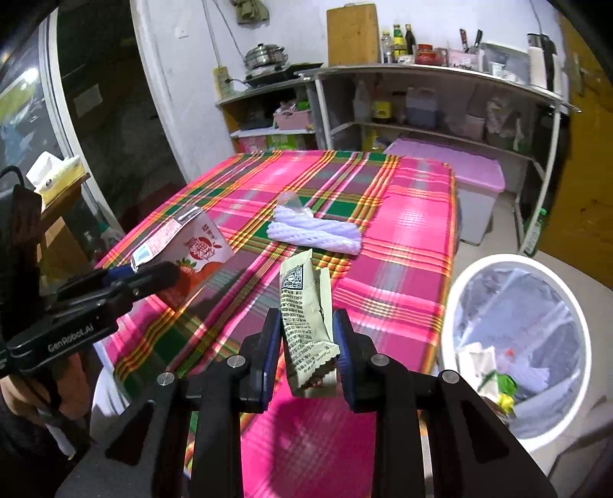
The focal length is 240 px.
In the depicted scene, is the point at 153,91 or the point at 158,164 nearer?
the point at 153,91

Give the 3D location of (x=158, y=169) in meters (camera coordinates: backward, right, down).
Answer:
(-2.576, -1.971, -1.181)

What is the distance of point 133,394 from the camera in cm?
16.1

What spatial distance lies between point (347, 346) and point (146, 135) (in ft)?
11.33

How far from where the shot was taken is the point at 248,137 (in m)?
1.34

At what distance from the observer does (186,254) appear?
162 millimetres

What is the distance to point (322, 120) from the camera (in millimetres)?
960

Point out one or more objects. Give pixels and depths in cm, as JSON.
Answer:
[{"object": "pale snack wrapper", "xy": [306, 326], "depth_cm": 11.7}, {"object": "white trash bin", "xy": [452, 306], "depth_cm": 20.3}]

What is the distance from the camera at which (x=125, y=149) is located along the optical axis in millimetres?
2129

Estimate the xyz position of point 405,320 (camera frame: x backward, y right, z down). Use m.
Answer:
(-0.184, 0.086, 0.053)

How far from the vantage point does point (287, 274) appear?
0.14 metres

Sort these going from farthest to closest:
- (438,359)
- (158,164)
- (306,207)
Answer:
(158,164) > (306,207) > (438,359)

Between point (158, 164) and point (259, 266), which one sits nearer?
point (259, 266)

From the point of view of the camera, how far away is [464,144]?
0.86 meters

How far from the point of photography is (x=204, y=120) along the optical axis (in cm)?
118.2

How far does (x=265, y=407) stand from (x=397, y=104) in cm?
131.6

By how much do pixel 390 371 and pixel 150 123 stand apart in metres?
3.50

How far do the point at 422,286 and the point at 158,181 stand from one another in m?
3.17
